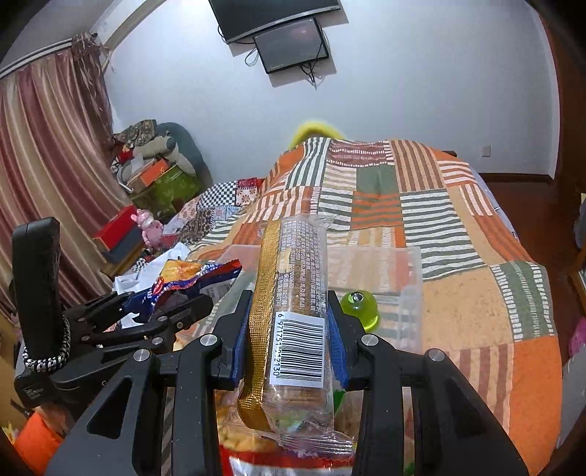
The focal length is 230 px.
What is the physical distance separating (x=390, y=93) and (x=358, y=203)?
107.4cm

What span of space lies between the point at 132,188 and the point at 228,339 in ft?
5.64

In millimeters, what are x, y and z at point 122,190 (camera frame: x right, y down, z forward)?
(-1301, -420, 1420)

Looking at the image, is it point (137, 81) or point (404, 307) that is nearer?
point (404, 307)

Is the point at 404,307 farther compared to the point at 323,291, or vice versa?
the point at 404,307

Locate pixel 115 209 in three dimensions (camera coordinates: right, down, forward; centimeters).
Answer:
(-134.1, -26.2, 138.6)

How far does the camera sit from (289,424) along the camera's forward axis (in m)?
0.07

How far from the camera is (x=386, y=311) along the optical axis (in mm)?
242

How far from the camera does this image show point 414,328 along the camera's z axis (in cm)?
20.6

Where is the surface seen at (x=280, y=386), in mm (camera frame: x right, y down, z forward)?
(-2, 54, 73)

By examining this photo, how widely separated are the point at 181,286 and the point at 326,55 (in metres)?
1.35

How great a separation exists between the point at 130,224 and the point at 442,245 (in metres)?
1.24

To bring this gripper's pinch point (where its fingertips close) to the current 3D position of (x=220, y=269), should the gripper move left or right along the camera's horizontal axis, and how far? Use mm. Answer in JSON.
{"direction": "left", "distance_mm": 55}

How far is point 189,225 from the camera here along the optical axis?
3.447 ft

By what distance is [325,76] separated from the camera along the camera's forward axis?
1071 mm

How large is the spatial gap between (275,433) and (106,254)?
4.073ft

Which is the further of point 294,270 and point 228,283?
point 228,283

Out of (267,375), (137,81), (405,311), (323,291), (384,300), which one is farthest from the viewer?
(137,81)

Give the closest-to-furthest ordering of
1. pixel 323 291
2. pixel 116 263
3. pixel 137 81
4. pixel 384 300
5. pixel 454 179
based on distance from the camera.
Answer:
pixel 323 291 < pixel 384 300 < pixel 454 179 < pixel 116 263 < pixel 137 81

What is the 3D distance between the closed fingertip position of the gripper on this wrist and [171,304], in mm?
94

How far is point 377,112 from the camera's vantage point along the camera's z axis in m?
1.15

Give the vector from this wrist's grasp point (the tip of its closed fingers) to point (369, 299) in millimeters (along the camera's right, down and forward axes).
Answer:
(85, 22, 92)

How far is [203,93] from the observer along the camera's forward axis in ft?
4.18

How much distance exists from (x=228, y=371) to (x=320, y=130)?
150.2cm

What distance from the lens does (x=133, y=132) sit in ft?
4.65

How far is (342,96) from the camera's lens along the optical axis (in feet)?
3.74

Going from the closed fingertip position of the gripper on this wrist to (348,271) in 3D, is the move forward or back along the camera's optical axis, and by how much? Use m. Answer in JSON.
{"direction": "forward", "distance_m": 0.129}
